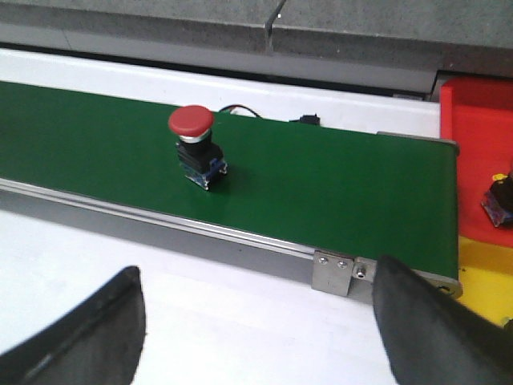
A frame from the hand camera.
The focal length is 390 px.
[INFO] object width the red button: 4 cm.
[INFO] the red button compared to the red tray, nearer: The red button.
